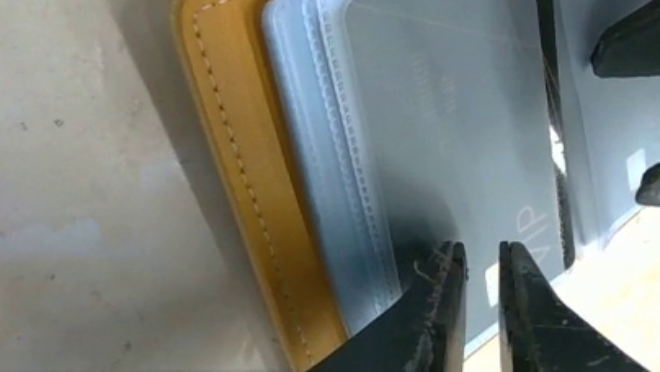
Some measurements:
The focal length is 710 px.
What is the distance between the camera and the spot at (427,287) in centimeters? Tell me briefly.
Measured from the camera, the spot at (427,287) is 11.4 centimeters away.
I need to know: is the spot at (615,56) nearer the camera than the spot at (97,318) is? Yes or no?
No.
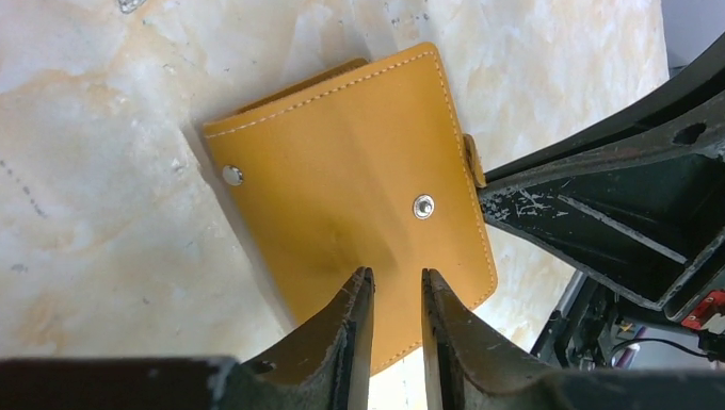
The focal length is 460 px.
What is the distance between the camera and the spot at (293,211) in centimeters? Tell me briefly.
Measured from the camera, the spot at (293,211) is 14.0 centimeters away.
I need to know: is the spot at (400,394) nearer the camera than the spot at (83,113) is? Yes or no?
No.
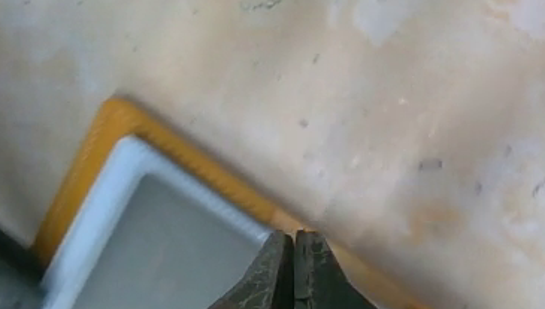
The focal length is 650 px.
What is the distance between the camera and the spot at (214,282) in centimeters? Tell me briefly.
Measured from the camera, the spot at (214,282) is 17.6 centimeters away.
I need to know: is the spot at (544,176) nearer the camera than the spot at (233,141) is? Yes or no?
Yes.
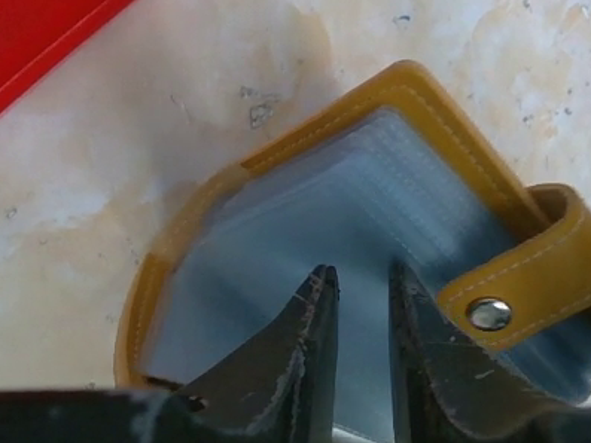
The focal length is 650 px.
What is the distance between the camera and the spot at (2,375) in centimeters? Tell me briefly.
Measured from the camera, the spot at (2,375) is 16.2 centimeters away.
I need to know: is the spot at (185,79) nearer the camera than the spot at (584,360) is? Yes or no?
No.
